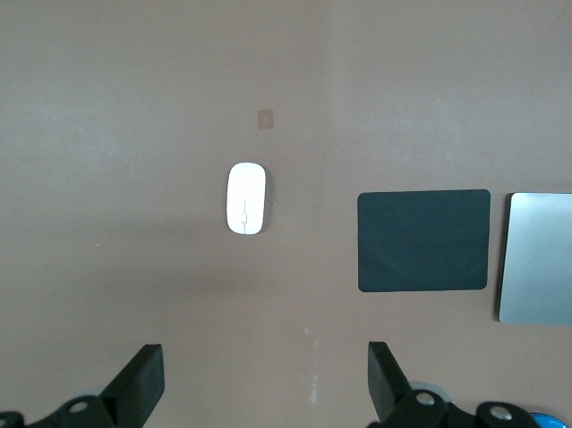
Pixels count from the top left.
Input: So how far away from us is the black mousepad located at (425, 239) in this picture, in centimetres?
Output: ~54.8 cm
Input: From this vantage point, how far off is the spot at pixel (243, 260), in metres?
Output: ~0.568 m
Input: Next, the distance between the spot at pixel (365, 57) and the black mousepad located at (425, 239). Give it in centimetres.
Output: ~29.5 cm
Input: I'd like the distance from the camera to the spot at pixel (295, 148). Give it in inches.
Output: ~21.2 in
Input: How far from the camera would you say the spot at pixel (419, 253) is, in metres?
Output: ~0.552 m
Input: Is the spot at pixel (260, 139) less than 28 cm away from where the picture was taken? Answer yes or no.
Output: no
